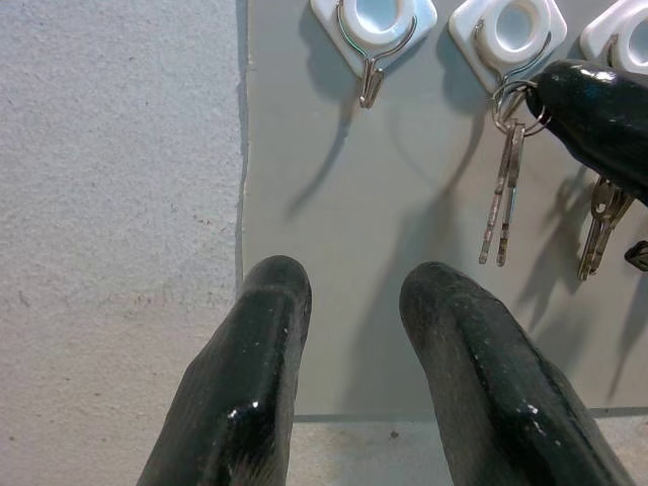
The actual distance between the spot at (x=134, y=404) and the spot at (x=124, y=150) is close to 12.9 cm.
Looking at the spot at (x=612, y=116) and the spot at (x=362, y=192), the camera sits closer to the spot at (x=612, y=116).
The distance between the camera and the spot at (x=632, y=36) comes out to 18.3 cm.
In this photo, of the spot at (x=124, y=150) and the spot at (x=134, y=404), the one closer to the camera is the spot at (x=124, y=150).
